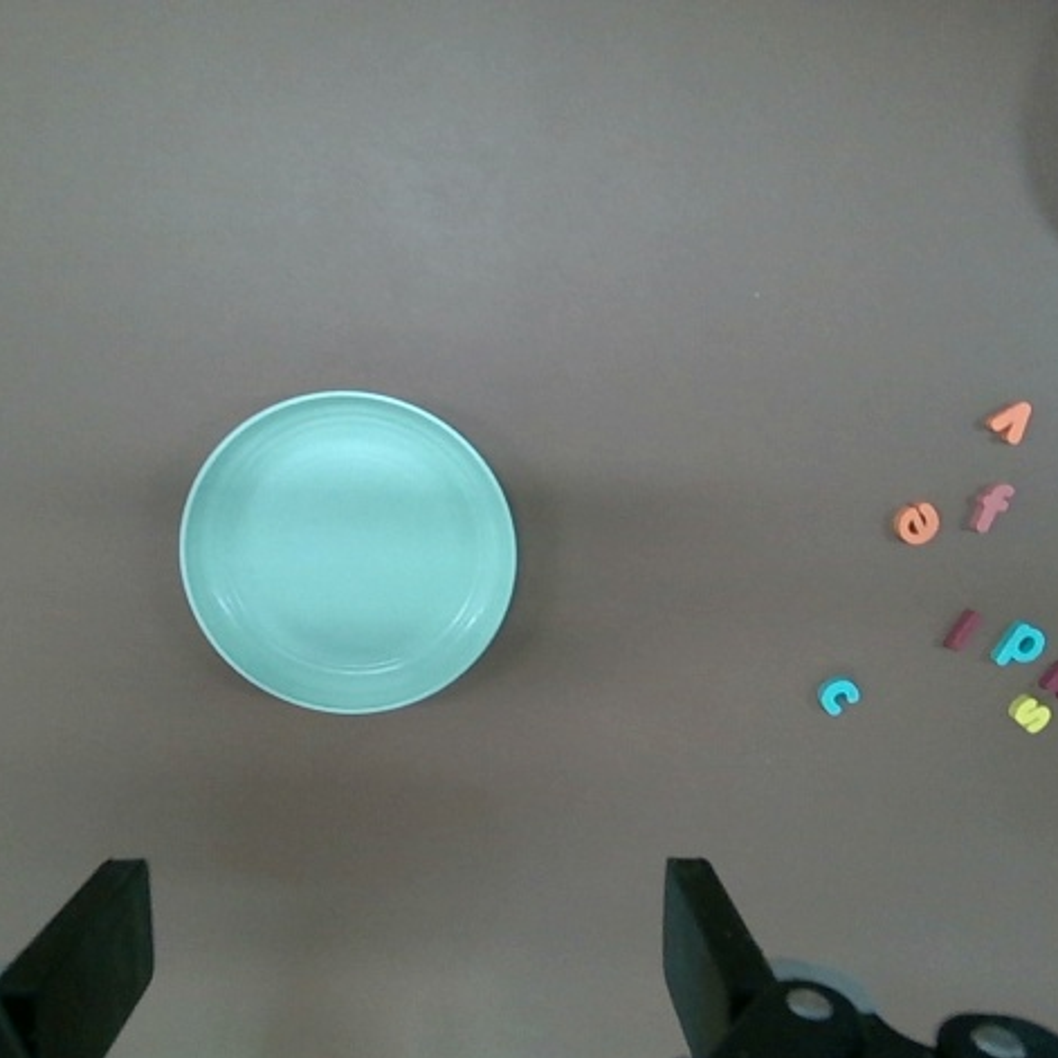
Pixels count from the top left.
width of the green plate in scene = 196 mm
